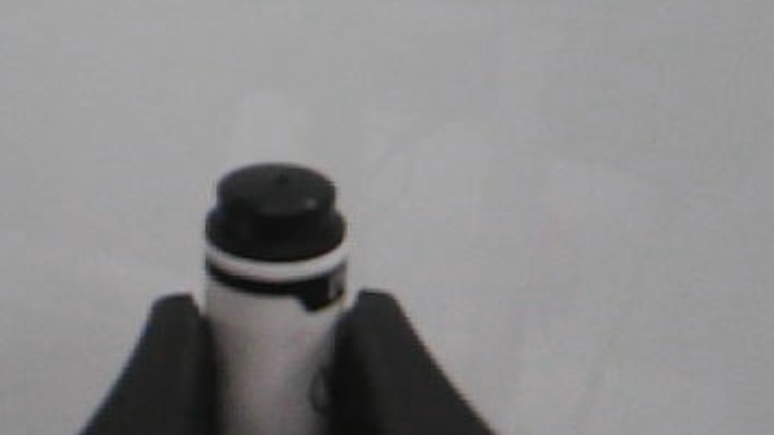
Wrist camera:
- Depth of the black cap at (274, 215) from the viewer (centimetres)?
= 11.2
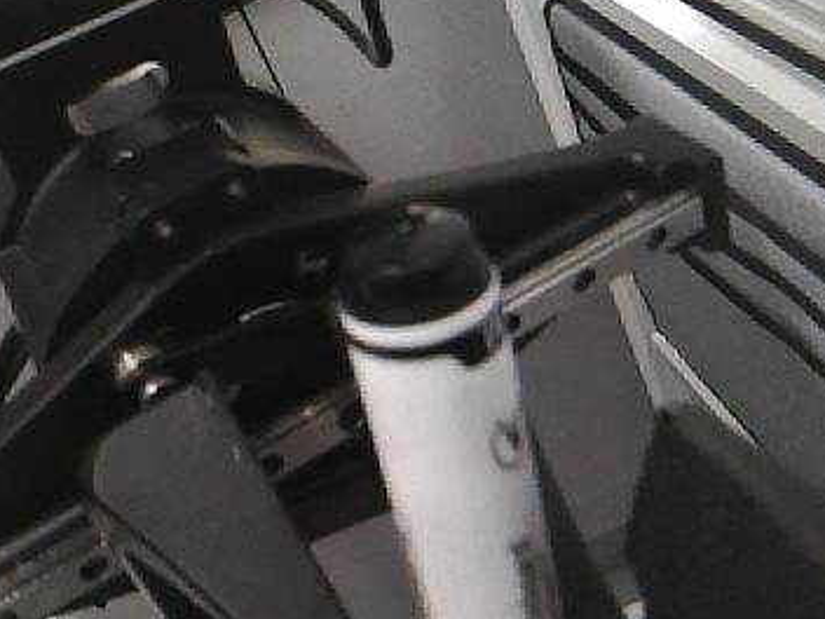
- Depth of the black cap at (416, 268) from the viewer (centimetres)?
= 10.2
